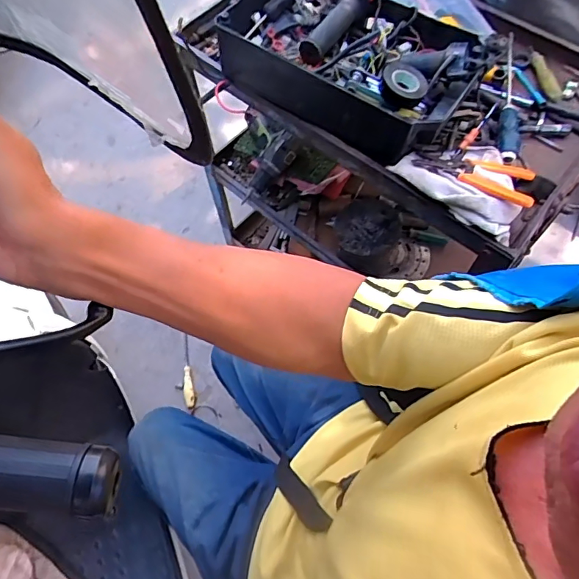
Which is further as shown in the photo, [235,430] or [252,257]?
[235,430]

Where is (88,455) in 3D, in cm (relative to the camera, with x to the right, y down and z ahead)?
(-10.1, 8.4, 23.7)

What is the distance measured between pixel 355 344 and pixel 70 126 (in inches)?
55.37

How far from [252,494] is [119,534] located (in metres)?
0.305

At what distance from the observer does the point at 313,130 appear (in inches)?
26.09

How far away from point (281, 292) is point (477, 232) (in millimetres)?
337

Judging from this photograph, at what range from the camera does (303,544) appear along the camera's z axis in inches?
20.68

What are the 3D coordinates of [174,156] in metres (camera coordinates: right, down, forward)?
(-0.348, -0.403, 1.421)

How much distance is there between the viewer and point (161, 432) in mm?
753

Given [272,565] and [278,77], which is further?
[278,77]

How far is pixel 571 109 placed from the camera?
0.700 m

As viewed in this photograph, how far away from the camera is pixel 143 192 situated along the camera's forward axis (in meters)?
1.439

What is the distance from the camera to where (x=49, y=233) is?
0.907ft

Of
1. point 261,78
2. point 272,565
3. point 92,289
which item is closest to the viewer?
point 92,289

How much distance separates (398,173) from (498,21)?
0.372m

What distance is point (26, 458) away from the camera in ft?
0.736

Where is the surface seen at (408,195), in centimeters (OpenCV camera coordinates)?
(15.8, -12.5, 62.1)

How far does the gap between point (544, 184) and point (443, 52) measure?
0.722ft

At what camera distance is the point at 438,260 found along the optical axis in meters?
0.946

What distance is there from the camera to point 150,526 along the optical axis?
0.819 meters

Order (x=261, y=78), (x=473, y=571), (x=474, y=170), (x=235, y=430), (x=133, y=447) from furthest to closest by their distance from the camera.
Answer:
(x=235, y=430)
(x=133, y=447)
(x=261, y=78)
(x=474, y=170)
(x=473, y=571)

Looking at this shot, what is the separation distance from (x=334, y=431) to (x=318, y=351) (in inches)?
11.46

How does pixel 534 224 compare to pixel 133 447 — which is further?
pixel 133 447
